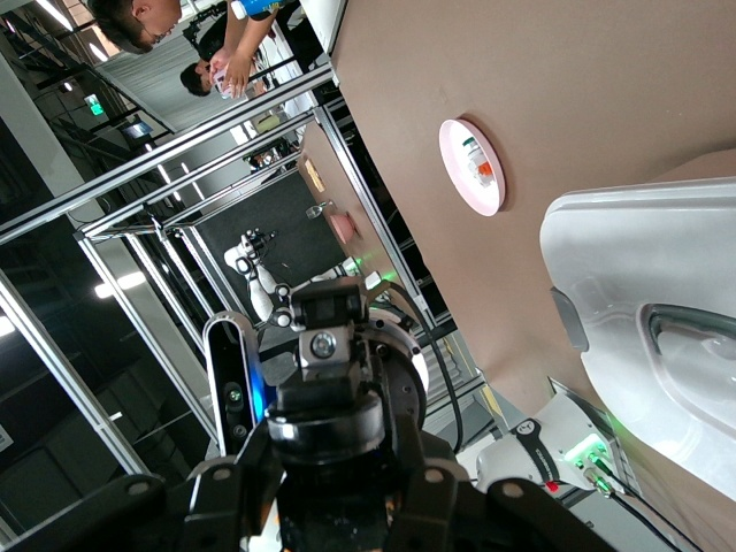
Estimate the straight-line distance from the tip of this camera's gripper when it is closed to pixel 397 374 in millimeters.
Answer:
122

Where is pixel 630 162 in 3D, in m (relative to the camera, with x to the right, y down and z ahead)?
(0.262, -0.116, 0.445)

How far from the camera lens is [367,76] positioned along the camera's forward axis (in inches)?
41.42

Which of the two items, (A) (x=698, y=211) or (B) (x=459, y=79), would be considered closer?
(A) (x=698, y=211)

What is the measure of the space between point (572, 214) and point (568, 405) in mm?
690

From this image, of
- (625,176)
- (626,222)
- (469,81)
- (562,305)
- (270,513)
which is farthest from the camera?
(469,81)

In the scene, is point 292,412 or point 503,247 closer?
point 292,412

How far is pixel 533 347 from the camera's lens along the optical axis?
95.8 centimetres

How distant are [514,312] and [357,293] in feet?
2.808

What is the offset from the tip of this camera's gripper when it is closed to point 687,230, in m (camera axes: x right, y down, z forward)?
(0.174, -0.084, 0.064)

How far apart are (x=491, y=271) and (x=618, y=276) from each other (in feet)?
2.168

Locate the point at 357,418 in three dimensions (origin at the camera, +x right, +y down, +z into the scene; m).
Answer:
(-0.004, 0.040, 0.128)

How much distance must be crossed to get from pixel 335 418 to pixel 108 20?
5.969ft

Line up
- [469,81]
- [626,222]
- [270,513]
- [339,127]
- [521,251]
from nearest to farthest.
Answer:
[270,513] → [626,222] → [469,81] → [521,251] → [339,127]

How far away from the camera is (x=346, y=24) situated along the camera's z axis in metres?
1.008

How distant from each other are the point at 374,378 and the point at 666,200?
0.608 ft

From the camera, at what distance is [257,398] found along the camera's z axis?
9.65 inches

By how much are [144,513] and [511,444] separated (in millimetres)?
889

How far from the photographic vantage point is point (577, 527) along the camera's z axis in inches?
3.78

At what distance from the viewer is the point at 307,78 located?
140.3 centimetres

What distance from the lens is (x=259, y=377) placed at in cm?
25.0

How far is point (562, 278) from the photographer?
1.217ft

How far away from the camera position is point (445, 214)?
3.429 feet

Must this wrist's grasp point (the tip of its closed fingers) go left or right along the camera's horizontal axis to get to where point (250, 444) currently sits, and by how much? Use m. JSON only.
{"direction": "left", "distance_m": 0.026}

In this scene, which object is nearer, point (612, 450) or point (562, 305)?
point (562, 305)

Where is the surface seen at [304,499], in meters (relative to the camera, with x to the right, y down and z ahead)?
(-0.019, 0.063, 0.125)

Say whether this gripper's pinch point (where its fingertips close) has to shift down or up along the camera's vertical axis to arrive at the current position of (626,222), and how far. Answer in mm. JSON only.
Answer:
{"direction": "up", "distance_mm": 93}
